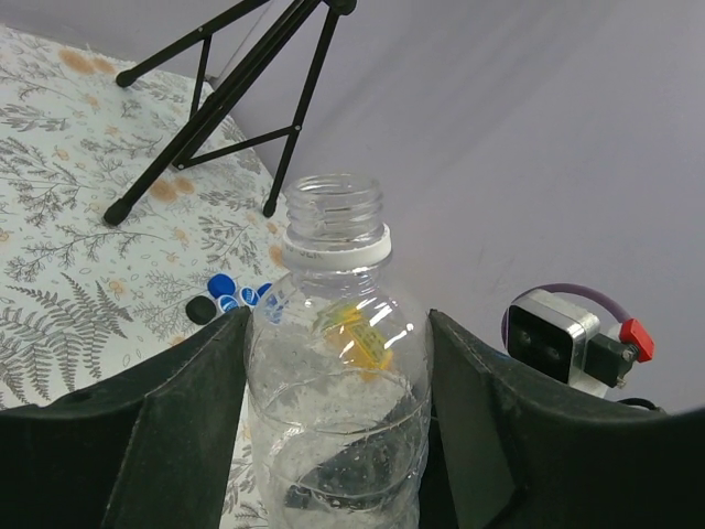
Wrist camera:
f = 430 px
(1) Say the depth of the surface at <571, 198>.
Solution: About 58.4cm
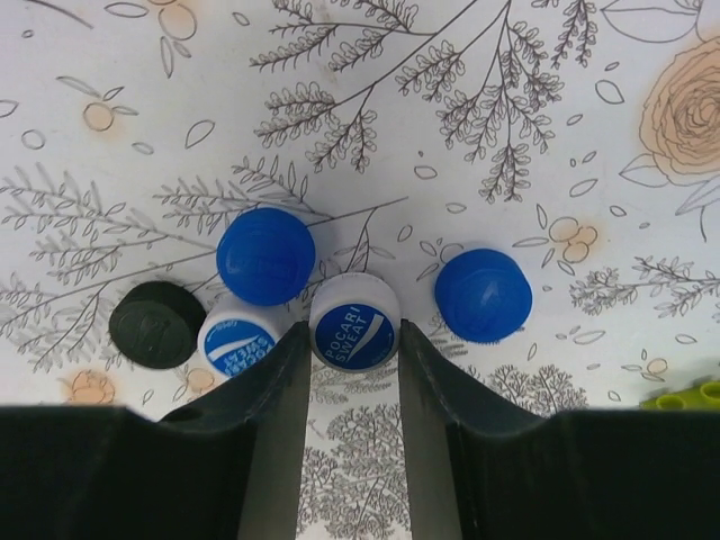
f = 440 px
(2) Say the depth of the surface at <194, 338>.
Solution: About 14.9cm
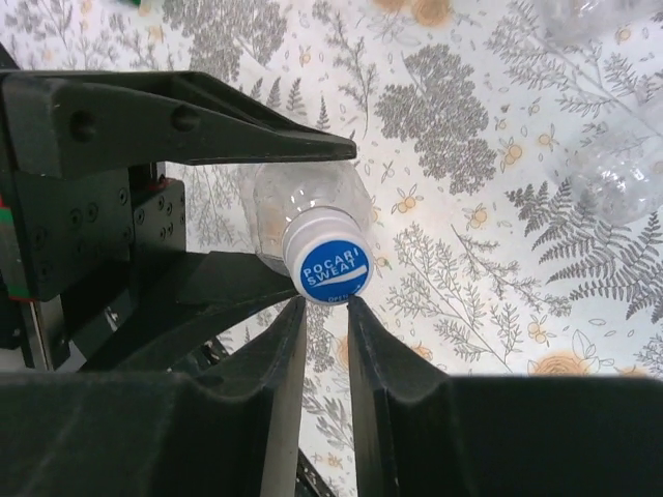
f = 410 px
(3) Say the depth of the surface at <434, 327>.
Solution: About 36.2cm
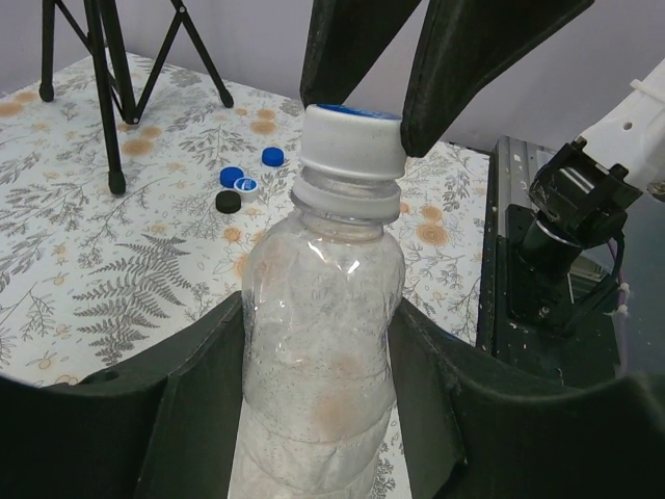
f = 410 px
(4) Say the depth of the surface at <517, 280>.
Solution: About 46.0cm
